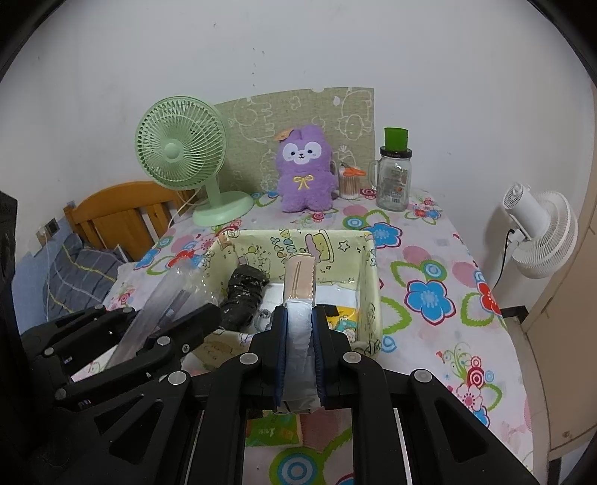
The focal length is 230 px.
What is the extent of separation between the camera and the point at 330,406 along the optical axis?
0.218 ft

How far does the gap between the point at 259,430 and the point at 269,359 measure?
5.95 inches

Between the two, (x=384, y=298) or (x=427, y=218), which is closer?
(x=384, y=298)

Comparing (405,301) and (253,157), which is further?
(253,157)

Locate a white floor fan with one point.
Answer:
(537,231)

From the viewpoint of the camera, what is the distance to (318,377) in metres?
0.08

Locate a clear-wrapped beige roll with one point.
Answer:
(299,278)

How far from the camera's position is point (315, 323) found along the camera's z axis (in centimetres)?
10.3

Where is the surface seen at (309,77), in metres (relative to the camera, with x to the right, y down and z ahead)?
(0.032, -0.443, 0.445)

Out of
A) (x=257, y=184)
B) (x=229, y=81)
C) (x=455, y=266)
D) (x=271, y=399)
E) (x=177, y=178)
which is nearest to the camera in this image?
(x=271, y=399)

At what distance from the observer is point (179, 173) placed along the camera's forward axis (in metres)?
0.41

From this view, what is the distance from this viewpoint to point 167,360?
0.08 metres

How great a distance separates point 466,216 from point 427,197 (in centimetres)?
21.7

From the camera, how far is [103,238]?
85.0cm

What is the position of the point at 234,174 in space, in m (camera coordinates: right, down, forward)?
(-0.186, -0.243, 0.639)

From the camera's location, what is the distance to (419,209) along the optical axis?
0.49 metres

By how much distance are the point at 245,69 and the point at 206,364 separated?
2.120 feet

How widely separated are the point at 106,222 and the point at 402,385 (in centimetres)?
117.2

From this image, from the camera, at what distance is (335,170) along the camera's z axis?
21.25 inches
